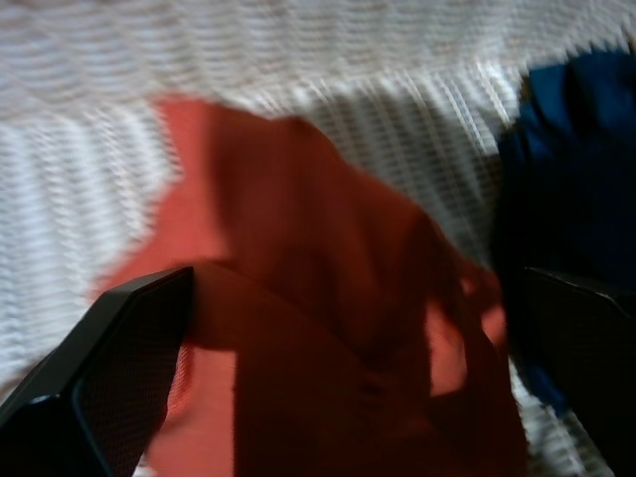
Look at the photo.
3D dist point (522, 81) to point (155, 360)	21.3 centimetres.
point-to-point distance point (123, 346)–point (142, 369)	1.0 centimetres.
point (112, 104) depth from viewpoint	15.5 centimetres.
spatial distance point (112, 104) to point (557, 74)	20.1 centimetres.
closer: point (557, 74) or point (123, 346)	Point (123, 346).
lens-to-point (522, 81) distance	20.0 centimetres.
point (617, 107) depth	16.4 centimetres.
